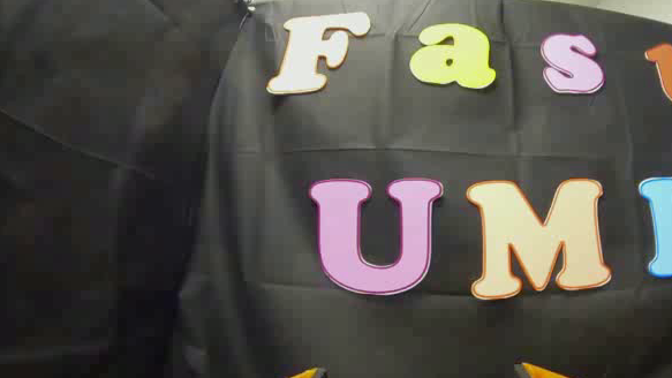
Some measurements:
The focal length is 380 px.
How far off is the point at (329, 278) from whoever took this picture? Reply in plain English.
In camera coordinates, the point at (329, 278) has a depth of 81.4 cm.

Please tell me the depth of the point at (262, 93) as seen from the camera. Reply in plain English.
The point at (262, 93) appears at a camera distance of 101.6 cm.

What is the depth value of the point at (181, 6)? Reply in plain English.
The point at (181, 6) sits 76.4 cm from the camera.

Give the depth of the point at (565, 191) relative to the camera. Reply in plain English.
From the viewpoint of this photo, the point at (565, 191) is 71.8 cm away.

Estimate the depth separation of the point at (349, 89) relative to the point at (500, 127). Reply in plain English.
Subtracting the depth of the point at (500, 127) from that of the point at (349, 89) gives 13.2 cm.

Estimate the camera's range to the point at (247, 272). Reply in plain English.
The point at (247, 272) appears at a camera distance of 87.6 cm.

